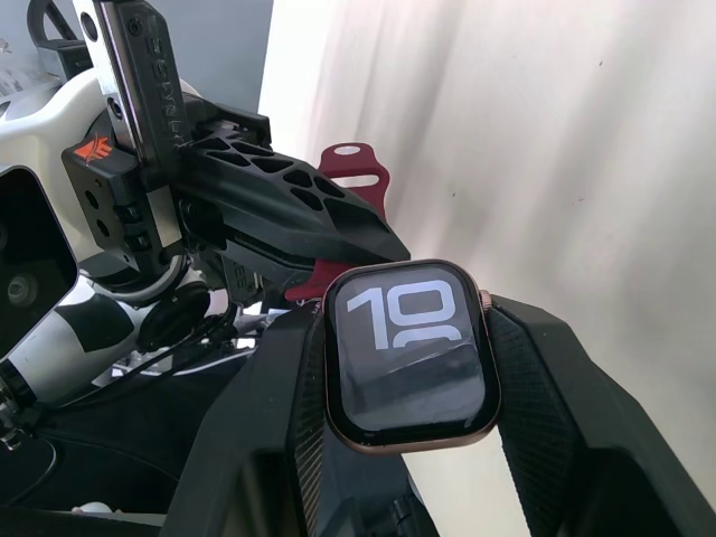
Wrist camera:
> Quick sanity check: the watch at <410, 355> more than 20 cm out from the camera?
nope
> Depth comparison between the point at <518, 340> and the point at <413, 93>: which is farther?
the point at <413, 93>
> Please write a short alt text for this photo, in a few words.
Robot gripper holding a smartwatch with a red strap
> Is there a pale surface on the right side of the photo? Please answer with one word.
Yes
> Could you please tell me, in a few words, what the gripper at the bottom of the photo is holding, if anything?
A smartwatch
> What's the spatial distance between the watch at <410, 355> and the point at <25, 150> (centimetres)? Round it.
11 cm
